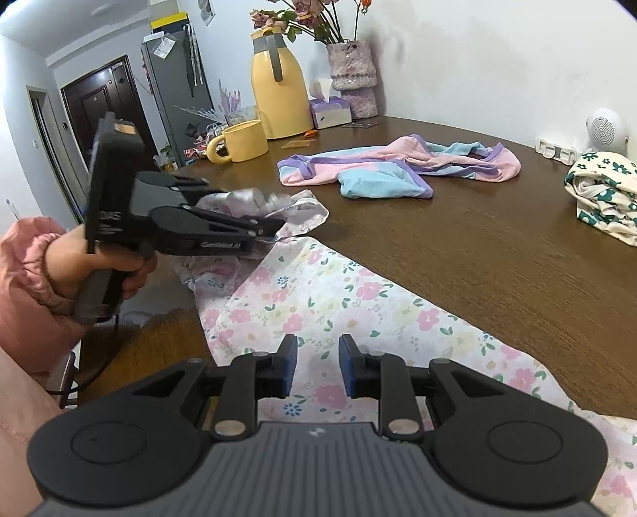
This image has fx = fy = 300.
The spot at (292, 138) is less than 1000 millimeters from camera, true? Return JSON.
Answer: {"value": true}
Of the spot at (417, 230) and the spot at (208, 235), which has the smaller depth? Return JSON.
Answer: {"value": "spot at (208, 235)"}
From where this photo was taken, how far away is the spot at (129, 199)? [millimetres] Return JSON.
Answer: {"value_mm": 168}
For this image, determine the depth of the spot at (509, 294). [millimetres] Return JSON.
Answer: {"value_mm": 200}
